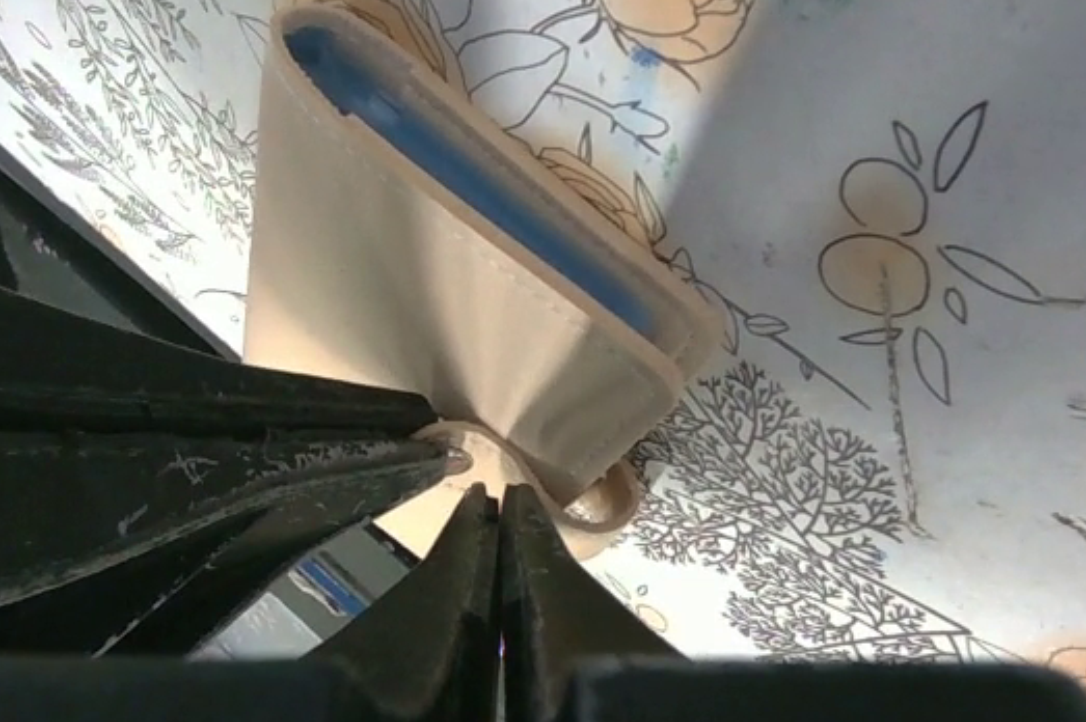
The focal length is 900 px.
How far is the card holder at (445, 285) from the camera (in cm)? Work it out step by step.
Actual span ≈ 7.3 cm
Edge pixels: (258, 155), (637, 439)
Apparent span = √((637 - 258)² + (439 - 155)²) = 474 px
Distance from the camera = focal length · actual span / apparent span = 900 · 7.3 / 474 = 13.9 cm
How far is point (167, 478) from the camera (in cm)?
10.6
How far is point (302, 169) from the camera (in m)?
0.13
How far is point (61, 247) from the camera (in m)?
0.28
